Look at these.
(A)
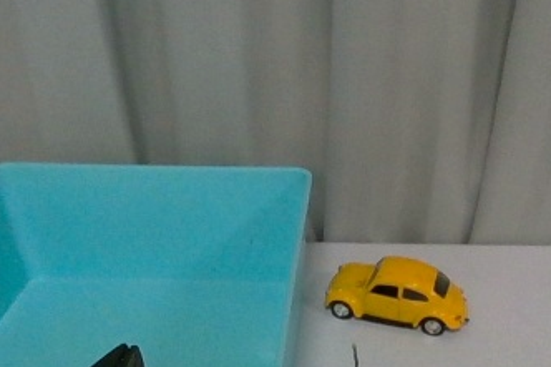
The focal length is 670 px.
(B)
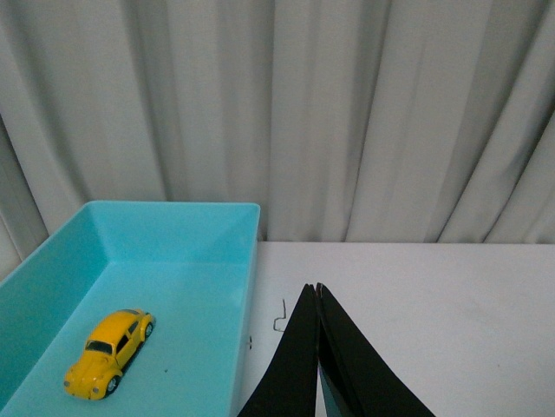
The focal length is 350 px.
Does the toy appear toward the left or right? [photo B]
left

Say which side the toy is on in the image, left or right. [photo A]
right

